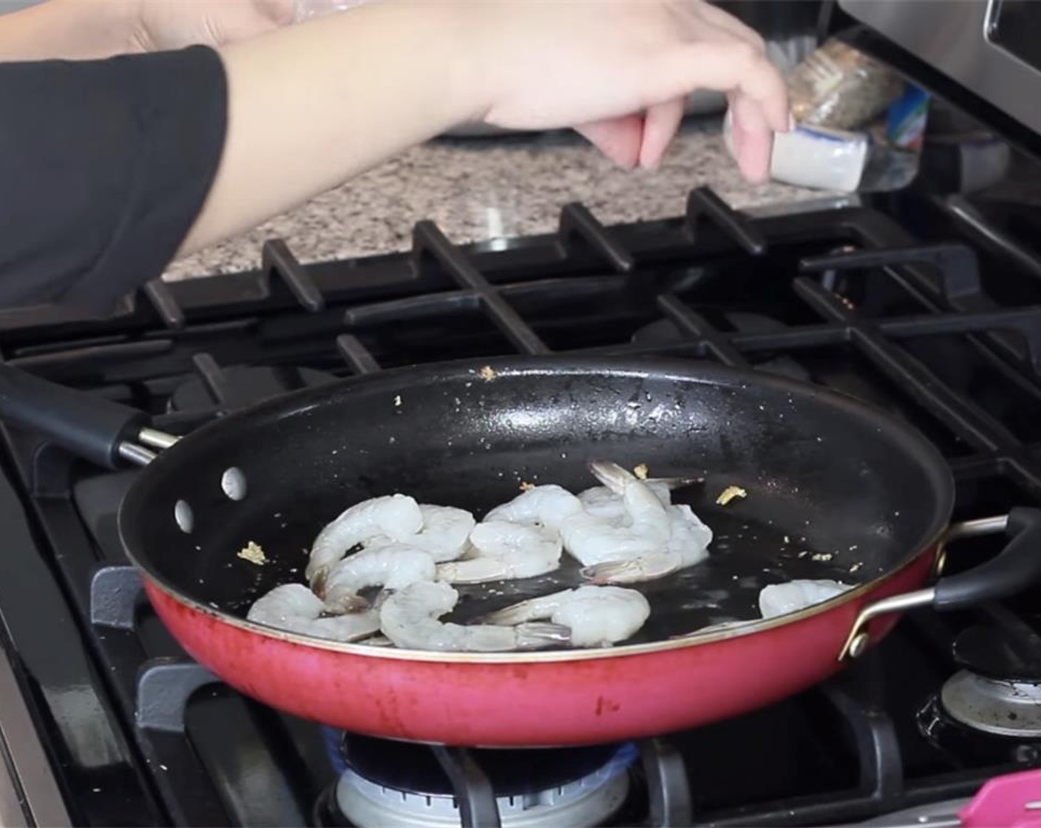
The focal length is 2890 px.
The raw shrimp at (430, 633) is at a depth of 96.0 cm.
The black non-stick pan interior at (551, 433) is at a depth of 115.0 cm.
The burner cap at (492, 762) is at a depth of 96.7 cm.
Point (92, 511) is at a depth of 113.7 cm.
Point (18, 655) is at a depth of 102.6 cm.
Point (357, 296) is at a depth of 132.7 cm.
